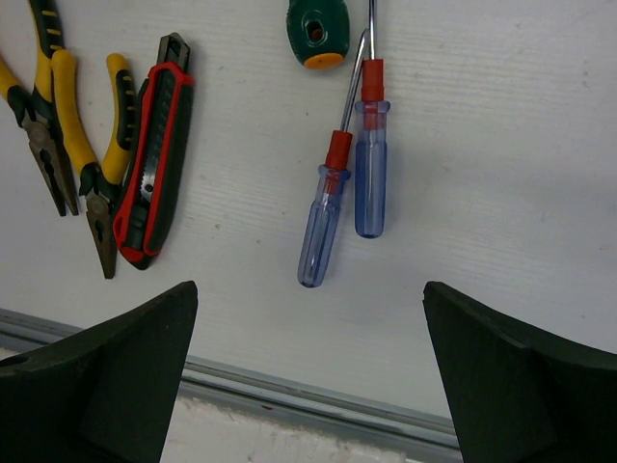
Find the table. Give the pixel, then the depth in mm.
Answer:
(501, 193), 224 mm

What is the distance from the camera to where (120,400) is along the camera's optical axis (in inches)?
3.61

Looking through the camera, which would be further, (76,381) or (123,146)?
(123,146)

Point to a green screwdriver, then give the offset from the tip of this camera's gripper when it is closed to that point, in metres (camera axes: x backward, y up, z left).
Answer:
[318,27], offset (-0.046, 0.130, -0.005)

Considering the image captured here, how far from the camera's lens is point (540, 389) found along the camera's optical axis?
7.3 centimetres

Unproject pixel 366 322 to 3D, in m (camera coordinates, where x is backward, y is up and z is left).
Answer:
(-0.265, -0.062, -0.037)

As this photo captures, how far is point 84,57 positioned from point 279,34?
0.136 meters

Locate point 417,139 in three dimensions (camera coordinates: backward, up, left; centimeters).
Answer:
(-22.5, 5.6, -6.2)

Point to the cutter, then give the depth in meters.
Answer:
[152,154], 0.248 meters

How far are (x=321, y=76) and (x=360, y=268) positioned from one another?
4.87 inches

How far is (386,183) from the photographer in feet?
0.773

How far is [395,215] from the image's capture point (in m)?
0.240

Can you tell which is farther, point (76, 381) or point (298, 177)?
point (298, 177)

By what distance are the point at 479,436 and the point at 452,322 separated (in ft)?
0.105

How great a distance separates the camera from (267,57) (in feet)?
0.752

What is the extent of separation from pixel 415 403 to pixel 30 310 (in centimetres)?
32.9

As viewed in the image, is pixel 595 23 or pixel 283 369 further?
pixel 283 369

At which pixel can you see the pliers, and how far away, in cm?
(82,145), 26.1 cm

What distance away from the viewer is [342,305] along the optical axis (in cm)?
26.5

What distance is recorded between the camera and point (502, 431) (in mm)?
88

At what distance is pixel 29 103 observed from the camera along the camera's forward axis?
26.0 centimetres
